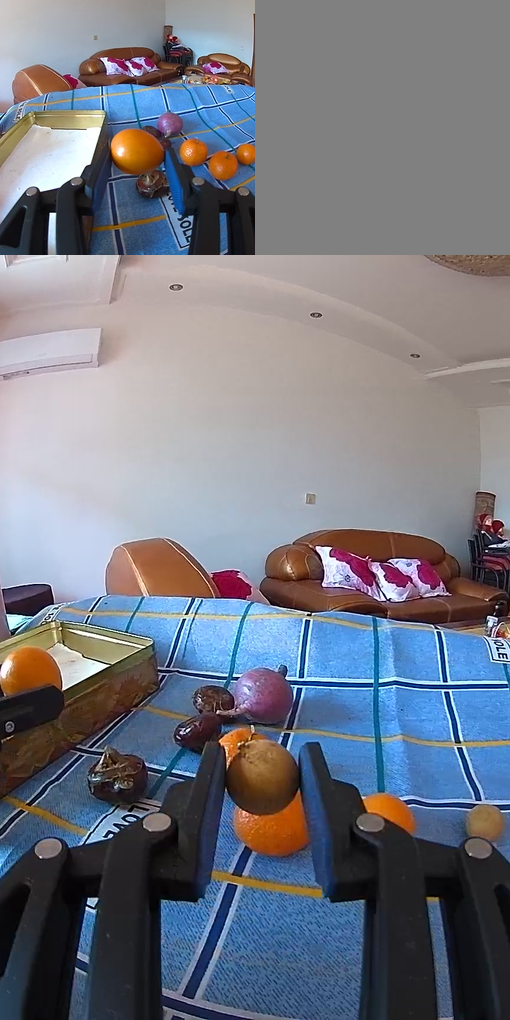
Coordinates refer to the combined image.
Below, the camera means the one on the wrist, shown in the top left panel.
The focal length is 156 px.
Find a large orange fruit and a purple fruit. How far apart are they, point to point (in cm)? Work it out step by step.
Large orange fruit: pixel (137, 151), depth ≈ 10.4 cm
Purple fruit: pixel (169, 124), depth ≈ 29.0 cm
Offset in the image plane ≈ 6.1 cm
Depth offset = 29.0 − 10.4 = 18.6 cm
Straight-line distance = √(offset in the image plane² + depth offset²) = √(6.1² + 18.6²) = 19.6 cm
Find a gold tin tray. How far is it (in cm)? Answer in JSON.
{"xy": [66, 118], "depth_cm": 31.5}
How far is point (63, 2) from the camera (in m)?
1.887
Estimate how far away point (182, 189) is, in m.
0.071
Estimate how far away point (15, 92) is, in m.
1.478
